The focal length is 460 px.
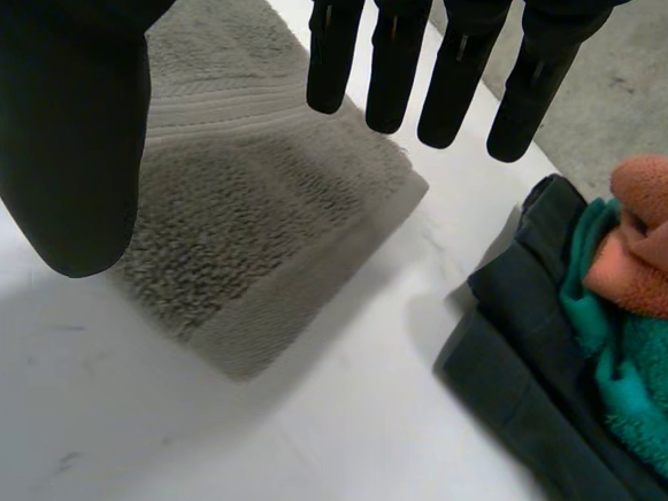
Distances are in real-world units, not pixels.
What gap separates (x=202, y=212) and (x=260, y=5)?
0.187 metres

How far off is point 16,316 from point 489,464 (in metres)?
0.182

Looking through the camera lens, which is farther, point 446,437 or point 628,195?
point 628,195

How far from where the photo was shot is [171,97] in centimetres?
19.7

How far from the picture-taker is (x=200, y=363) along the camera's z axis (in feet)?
0.455

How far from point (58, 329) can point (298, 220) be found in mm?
106

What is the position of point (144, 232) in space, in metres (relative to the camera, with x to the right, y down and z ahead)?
(-0.064, -0.006, 0.150)

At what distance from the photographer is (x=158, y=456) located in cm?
11.8

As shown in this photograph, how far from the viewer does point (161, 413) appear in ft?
0.408

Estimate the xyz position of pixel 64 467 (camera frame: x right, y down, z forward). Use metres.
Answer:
(-0.064, 0.051, 0.105)

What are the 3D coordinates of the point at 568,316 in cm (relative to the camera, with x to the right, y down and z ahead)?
(10.6, 3.0, 20.6)

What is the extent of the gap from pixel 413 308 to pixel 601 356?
0.266 ft

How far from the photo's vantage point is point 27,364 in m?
0.111

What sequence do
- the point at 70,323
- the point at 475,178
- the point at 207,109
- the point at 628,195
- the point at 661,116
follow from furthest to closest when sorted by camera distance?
the point at 661,116
the point at 475,178
the point at 628,195
the point at 207,109
the point at 70,323

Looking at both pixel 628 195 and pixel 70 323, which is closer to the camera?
pixel 70 323

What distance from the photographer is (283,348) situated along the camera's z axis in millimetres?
160

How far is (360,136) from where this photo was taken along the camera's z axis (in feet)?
0.904

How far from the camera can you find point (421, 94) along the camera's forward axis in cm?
39.1

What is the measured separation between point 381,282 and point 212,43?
6.03 inches

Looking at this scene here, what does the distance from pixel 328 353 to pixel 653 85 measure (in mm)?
525

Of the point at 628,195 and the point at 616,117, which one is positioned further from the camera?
the point at 616,117

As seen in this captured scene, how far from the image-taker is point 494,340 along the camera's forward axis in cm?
20.1

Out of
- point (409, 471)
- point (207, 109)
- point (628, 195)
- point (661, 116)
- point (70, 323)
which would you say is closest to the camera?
point (70, 323)
